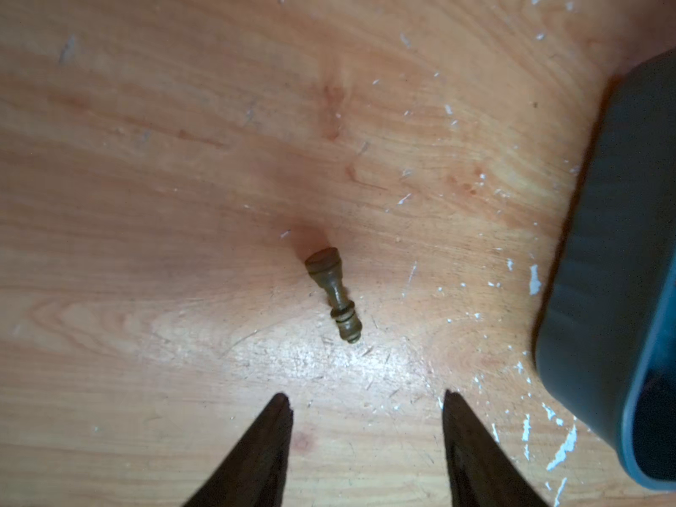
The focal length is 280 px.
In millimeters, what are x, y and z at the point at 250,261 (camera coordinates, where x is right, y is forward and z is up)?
(-42, 144, -3)

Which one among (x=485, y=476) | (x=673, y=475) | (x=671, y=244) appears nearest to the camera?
(x=485, y=476)

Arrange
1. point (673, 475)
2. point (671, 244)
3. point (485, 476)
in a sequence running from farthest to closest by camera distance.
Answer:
point (673, 475) > point (671, 244) > point (485, 476)

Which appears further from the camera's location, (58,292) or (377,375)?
(377,375)

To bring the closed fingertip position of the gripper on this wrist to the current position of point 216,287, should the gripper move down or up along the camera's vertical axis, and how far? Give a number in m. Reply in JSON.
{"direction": "up", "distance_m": 0.033}

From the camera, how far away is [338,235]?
150 millimetres

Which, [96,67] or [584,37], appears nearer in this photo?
[96,67]

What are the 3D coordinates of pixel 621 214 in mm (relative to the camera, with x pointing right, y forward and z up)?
(156, 141, 20)

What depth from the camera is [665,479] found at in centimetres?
13.8

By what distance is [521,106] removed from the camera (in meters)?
0.16

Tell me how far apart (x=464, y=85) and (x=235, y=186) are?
13.3 cm

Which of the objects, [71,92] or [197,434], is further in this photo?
[197,434]

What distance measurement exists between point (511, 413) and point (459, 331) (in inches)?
3.17

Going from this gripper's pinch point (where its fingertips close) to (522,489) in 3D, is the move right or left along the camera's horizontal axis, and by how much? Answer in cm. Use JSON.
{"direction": "right", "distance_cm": 3.0}

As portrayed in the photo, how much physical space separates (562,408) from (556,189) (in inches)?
6.21

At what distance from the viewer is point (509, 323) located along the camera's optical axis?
7.22 inches

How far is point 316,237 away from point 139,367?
0.324 ft

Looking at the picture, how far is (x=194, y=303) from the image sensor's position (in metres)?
0.14

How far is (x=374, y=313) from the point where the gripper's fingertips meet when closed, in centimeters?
6.9

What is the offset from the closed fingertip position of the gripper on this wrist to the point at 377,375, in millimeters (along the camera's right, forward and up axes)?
(15, 72, -19)

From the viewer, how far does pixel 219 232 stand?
0.14m

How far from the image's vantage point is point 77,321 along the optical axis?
0.438 feet

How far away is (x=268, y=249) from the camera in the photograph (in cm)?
14.4

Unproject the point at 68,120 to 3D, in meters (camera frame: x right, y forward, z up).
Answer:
(-0.106, 0.121, 0.049)

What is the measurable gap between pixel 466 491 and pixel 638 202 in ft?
0.52

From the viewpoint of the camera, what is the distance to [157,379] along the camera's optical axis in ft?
0.47

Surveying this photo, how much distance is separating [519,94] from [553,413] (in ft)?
0.71
